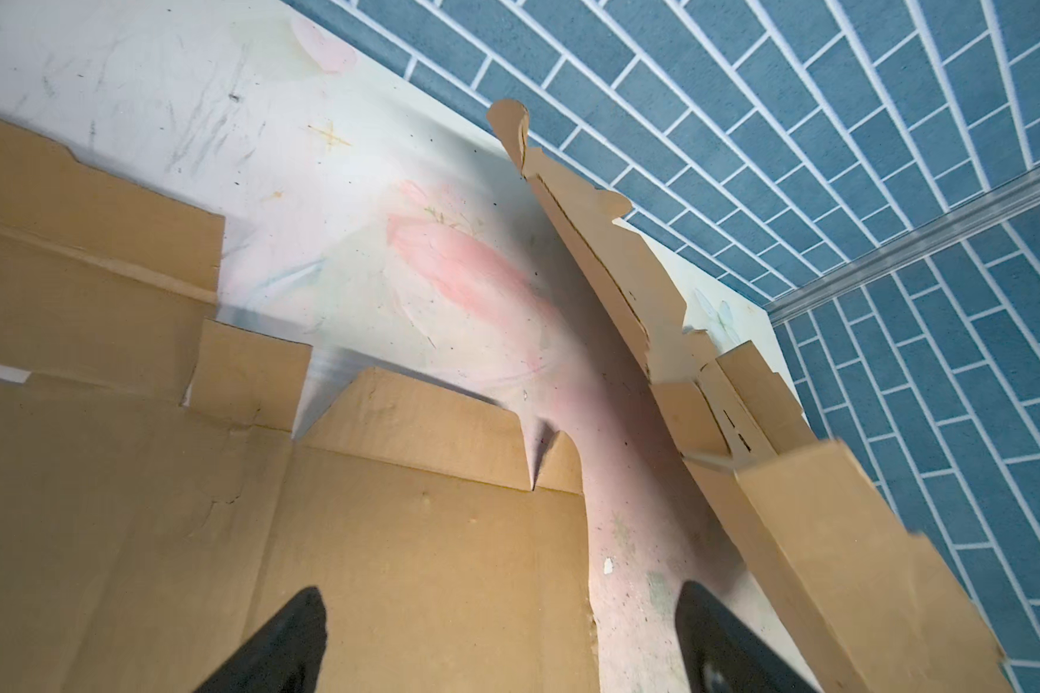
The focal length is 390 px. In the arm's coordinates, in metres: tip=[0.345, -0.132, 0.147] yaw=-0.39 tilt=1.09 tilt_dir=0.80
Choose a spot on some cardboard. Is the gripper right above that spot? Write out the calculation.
Cardboard: pixel (867, 606)
Where the gripper would land: (329, 606)
Error right in the picture ~ 0.242 m
Error up in the picture ~ -0.003 m
Picture right, in the arm's axes = (cos(yaw), sin(yaw)) = (cos(-0.39), sin(-0.39)) = (0.925, -0.380)
Picture up, in the arm's axes = (-sin(yaw), cos(yaw)) = (0.380, 0.925)
Move = error right * picture right + error up * picture up = 0.242 * (0.925, -0.380) + (-0.003) * (0.380, 0.925) = (0.223, -0.095) m
New position = tip + move = (0.345, -0.132) + (0.223, -0.095) = (0.568, -0.227) m
Length of the move = sqrt(0.223**2 + (-0.095)**2) = 0.242 m
Lined up (within 0.02 m)? 0.242 >= 0.02, so no
